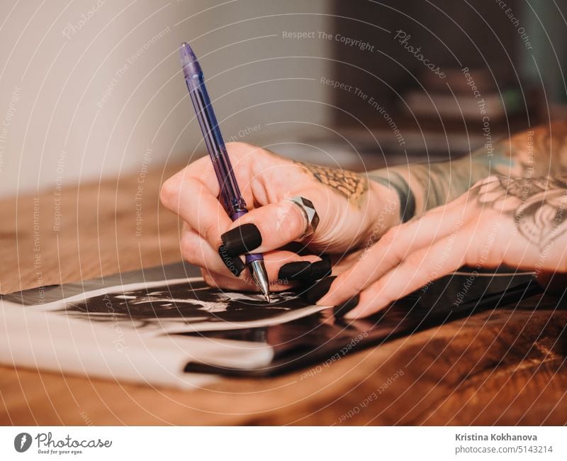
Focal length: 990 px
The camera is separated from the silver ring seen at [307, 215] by 52.4 centimetres.
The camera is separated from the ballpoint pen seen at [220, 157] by 52.1 centimetres.
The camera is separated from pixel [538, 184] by 54.8 centimetres.
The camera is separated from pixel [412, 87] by 65.5 centimetres.
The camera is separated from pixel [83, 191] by 62.7 centimetres.
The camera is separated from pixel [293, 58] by 62.9 centimetres.
